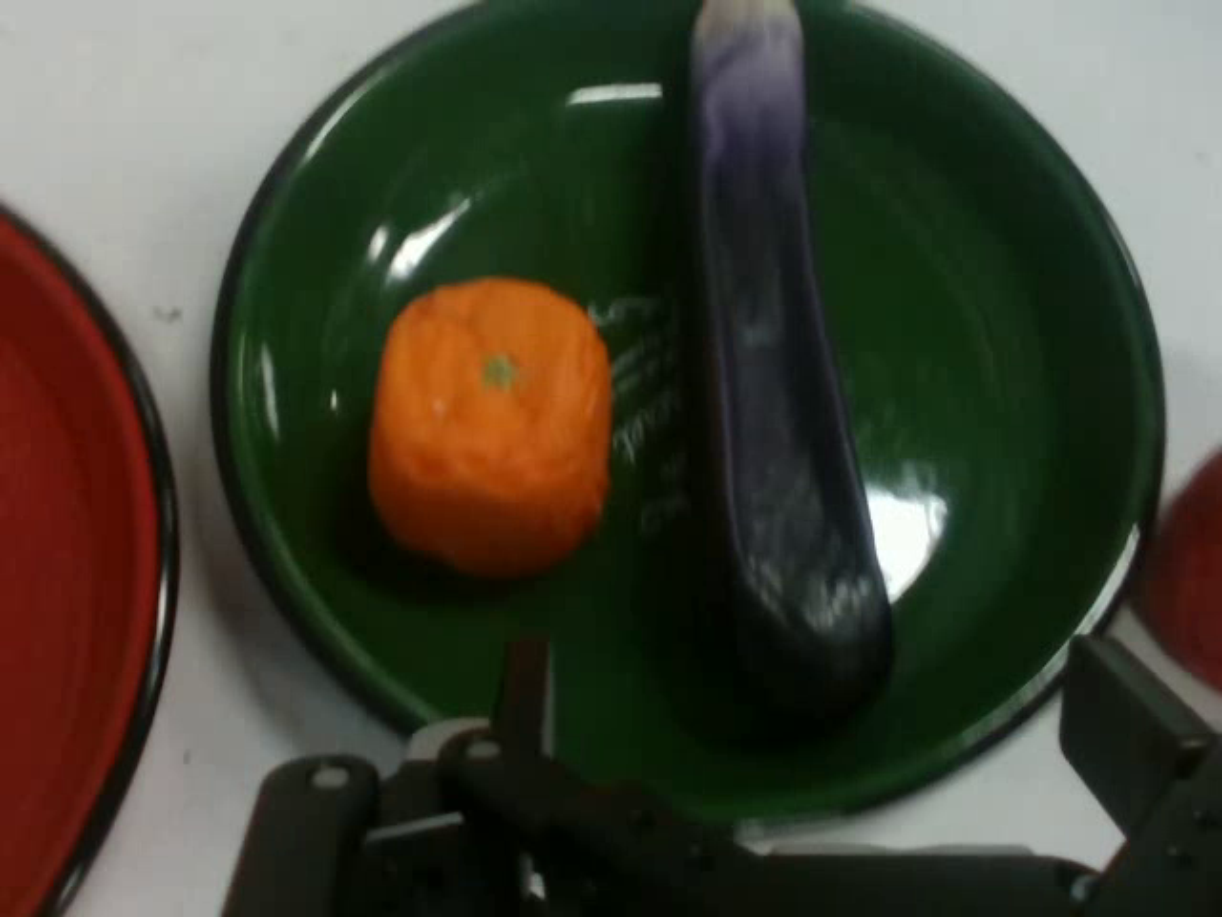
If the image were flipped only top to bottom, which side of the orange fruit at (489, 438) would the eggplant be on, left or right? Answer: right
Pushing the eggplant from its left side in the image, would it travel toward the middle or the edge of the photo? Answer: the edge
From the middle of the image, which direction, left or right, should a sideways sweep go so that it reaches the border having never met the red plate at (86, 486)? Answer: right
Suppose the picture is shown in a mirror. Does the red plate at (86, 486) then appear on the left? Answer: no
